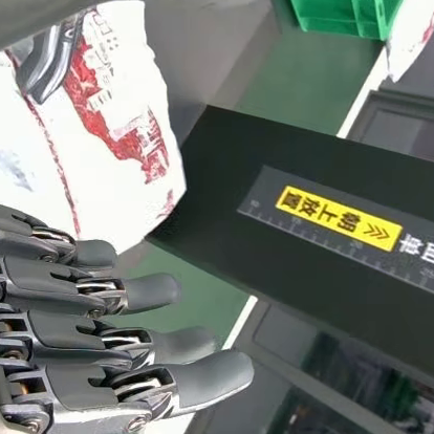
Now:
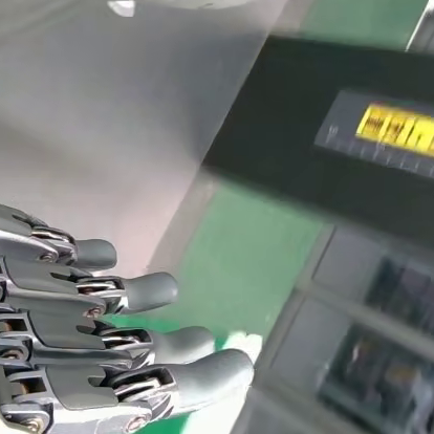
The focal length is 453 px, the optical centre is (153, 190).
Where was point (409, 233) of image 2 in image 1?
[315, 306]
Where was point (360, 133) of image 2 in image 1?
[279, 206]
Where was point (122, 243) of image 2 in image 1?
hidden
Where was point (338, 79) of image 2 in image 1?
[264, 153]
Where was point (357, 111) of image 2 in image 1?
[279, 186]
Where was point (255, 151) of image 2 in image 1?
[183, 214]
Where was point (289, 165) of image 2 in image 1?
[214, 230]
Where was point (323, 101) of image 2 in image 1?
[249, 172]
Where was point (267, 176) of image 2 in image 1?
[193, 240]
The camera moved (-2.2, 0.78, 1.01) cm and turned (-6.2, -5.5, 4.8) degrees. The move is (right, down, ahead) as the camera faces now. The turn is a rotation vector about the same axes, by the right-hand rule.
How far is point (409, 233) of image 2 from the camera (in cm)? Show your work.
Match in image 1: (315, 306)
Lens distortion: small
Corrected for the turn = (315, 306) rotated by (6.2, 5.5, -4.8) degrees = (369, 243)
Disparity in x = 369 - 409 = -40 px
Pixels from centre = 369 - 153 = 216 px
Depth = (focal length * move right - pixels from centre * move ahead) / disparity = (453 * (-2.2) - 216 * 1.01) / (-40) = (-996.6 - 218.16) / (-40) = -1214.76 / (-40) = 30.4 cm
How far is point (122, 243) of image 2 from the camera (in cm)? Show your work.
Match in image 1: hidden, so can't triangulate
Depth by eye: about 37.7 cm
